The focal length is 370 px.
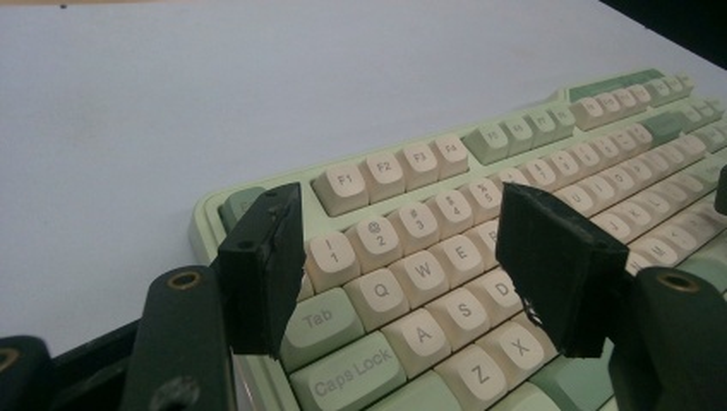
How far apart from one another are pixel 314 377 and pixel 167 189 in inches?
4.73

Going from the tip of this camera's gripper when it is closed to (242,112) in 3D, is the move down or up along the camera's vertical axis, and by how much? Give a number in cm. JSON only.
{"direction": "up", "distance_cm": 5.8}

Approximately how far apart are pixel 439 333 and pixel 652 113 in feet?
0.78

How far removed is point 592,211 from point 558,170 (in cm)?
2.5

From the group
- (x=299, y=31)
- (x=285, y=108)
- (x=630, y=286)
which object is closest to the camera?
(x=630, y=286)

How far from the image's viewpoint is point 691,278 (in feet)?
0.21

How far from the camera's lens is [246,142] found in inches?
8.08

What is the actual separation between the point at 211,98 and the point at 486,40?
0.26m

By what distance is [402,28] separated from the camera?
33.4cm

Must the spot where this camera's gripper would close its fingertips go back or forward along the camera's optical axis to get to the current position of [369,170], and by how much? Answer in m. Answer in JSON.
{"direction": "forward", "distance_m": 0.041}

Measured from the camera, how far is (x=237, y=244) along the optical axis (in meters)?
0.07

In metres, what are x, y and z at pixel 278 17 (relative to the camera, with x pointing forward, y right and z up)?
(0.305, -0.070, 0.155)

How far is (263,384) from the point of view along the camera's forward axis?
0.11 metres

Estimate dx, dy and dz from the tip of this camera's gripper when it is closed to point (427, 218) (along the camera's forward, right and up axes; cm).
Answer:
(3.5, 1.5, -0.3)

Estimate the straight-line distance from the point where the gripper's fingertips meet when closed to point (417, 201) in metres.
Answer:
0.05

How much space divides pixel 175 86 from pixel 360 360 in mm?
201

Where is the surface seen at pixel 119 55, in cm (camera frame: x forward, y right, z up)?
(23.6, -15.6, 9.6)

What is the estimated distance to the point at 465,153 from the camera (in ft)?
0.57

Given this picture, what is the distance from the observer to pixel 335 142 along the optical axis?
0.718ft

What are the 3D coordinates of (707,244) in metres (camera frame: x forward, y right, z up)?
(0.182, 0.169, -0.019)

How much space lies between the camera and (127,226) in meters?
0.16

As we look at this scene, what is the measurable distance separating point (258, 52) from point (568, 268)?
0.26 m

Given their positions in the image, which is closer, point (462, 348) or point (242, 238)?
point (242, 238)

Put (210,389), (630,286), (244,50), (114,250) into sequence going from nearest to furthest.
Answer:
(210,389)
(630,286)
(114,250)
(244,50)

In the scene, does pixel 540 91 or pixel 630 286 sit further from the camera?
pixel 540 91

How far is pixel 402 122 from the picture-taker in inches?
9.61

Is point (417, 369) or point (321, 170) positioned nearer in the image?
point (417, 369)
